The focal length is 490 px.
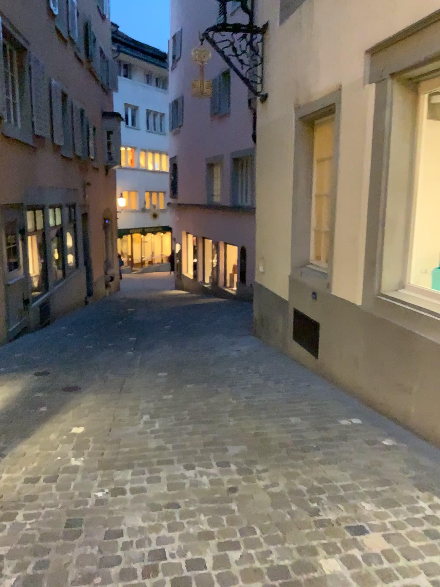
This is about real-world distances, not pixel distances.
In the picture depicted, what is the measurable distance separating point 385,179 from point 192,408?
8.04 ft

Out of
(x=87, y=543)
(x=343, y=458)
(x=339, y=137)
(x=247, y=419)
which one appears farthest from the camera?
(x=339, y=137)

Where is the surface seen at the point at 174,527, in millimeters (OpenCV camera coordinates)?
(-214, 1146, 2332)

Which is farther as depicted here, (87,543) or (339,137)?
(339,137)

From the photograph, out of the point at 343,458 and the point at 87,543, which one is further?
the point at 343,458

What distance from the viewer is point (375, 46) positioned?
3.73 meters

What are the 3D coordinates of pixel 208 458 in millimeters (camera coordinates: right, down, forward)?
(-67, 1088, 3102)

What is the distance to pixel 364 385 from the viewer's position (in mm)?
4156

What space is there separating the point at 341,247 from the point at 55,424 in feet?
9.52

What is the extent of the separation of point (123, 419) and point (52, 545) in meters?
1.63

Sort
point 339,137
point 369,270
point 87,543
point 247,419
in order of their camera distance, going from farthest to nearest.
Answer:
point 339,137 > point 369,270 > point 247,419 > point 87,543

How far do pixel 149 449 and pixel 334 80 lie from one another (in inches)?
144

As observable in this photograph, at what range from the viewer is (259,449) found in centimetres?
323

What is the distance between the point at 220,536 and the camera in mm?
2252

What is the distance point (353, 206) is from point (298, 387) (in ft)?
5.78

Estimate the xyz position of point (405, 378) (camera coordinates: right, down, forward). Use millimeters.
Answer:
(1362, 666, 3568)

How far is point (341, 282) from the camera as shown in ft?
15.0

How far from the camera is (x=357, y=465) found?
294cm

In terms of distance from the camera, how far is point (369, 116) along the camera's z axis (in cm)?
394

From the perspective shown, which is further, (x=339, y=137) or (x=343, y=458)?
(x=339, y=137)

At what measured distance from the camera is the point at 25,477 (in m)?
2.83

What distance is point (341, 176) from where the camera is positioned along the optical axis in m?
4.51

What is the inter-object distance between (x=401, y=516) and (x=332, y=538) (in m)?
0.41
